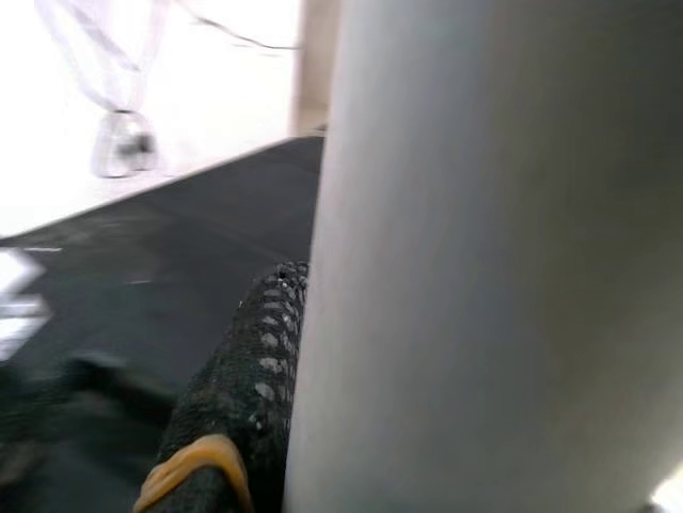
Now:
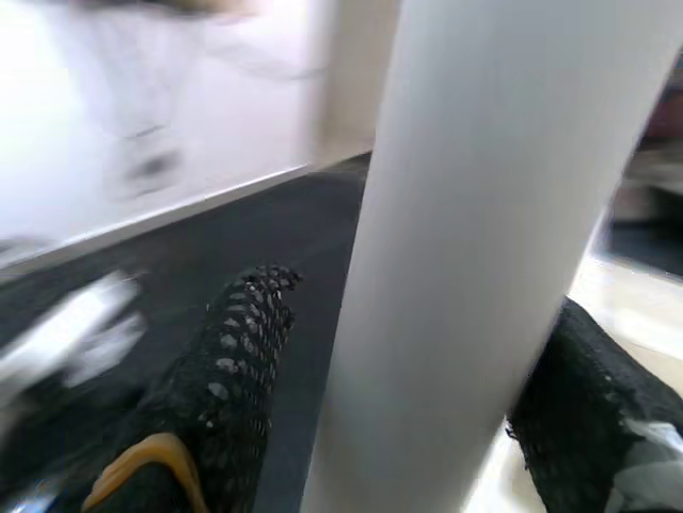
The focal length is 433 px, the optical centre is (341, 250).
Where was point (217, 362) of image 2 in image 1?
on the gripper
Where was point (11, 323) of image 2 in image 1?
out of view
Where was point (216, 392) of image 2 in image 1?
on the gripper
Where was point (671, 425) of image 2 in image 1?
out of view
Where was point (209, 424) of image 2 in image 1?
on the gripper
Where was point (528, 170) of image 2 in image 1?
out of view
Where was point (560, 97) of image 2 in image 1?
out of view
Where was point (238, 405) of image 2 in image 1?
on the gripper
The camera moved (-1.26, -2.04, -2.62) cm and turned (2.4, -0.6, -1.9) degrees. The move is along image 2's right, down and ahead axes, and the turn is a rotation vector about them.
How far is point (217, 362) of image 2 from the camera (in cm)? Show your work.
Same point in image 1: it moves with the camera, so can't triangulate
Depth by eye ≈ 6.3 cm
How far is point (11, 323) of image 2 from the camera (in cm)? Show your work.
Same point in image 1: out of view, so can't triangulate
Depth by eye ≈ 31.2 cm
